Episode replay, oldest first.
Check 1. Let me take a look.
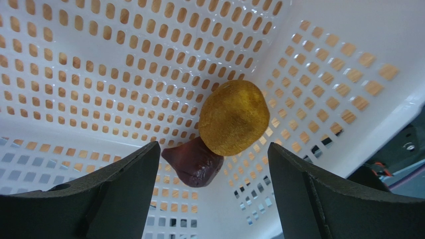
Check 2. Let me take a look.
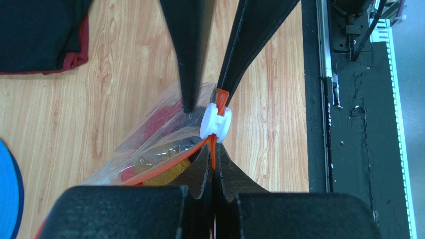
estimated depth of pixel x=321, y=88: 391 millimeters
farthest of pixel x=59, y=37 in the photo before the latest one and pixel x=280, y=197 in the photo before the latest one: pixel x=59, y=37 in the photo before the latest one
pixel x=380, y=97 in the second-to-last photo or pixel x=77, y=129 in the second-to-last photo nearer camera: pixel x=380, y=97 in the second-to-last photo
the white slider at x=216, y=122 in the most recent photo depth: 117 millimeters
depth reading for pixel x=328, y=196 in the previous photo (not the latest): 71 millimeters
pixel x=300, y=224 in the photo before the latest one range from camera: 94 millimeters
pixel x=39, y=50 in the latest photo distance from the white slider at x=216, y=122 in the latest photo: 393 millimeters
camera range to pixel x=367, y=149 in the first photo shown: 127 millimeters
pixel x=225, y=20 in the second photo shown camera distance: 409 millimeters
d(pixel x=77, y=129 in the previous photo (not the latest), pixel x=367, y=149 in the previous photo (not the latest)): 241 millimeters
